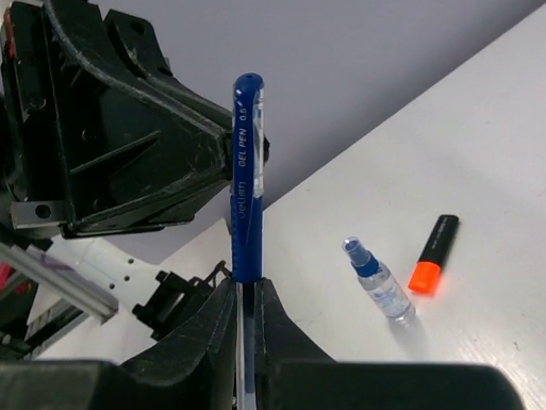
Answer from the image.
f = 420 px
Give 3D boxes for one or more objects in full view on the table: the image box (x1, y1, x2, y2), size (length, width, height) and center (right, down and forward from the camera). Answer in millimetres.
black orange highlighter: [408, 215, 460, 295]; [103, 23, 16]; [184, 56, 470] mm

